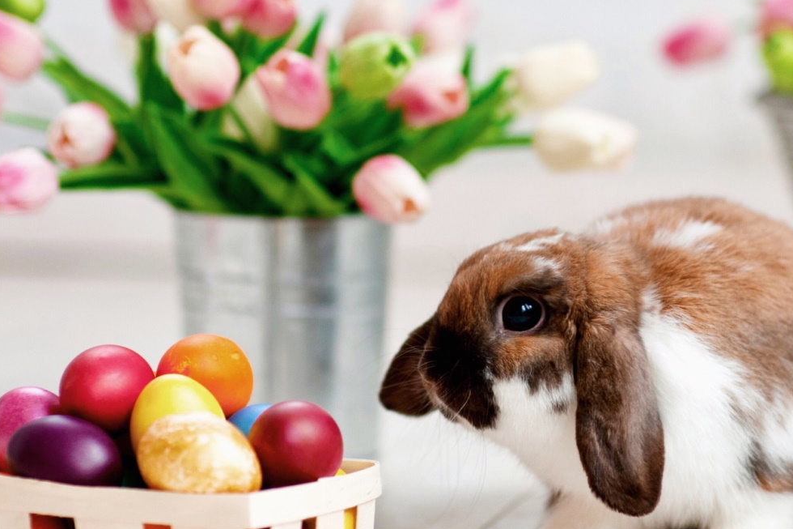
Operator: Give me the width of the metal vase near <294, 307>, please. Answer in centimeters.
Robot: approximately 11.2 cm
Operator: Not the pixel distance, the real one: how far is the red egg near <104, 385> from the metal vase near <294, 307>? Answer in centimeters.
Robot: approximately 23.5 cm
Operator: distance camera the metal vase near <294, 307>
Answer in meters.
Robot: approximately 1.209 m
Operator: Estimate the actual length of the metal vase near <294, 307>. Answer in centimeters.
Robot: approximately 17.9 cm
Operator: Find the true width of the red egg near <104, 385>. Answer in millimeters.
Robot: approximately 40 mm
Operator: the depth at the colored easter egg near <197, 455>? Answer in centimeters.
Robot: approximately 93.1 cm
